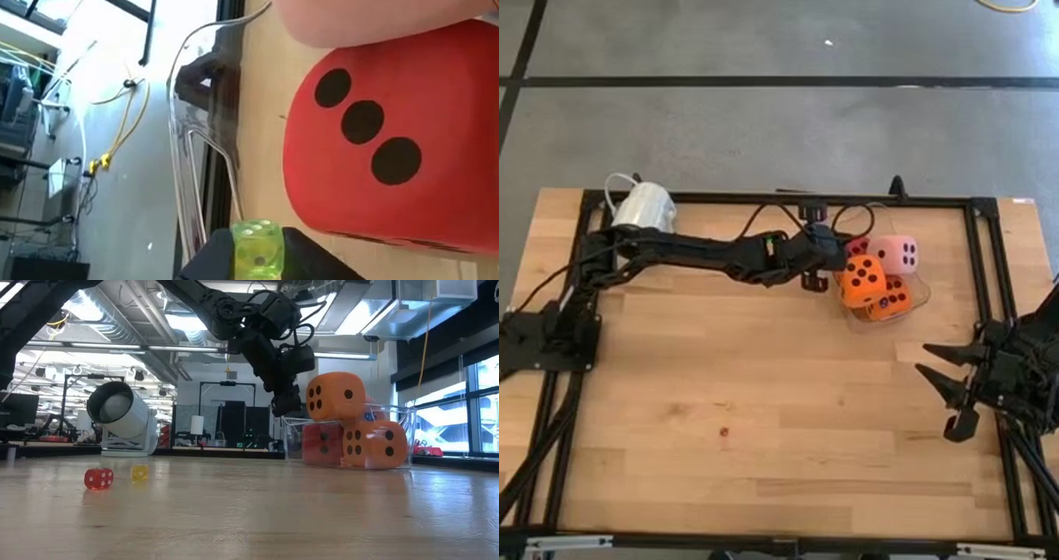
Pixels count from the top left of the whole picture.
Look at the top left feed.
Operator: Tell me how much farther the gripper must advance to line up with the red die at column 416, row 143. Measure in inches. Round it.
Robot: 1
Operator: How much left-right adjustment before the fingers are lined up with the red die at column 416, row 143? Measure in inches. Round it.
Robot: 2 to the right
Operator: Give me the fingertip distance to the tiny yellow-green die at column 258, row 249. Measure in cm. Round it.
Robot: 1
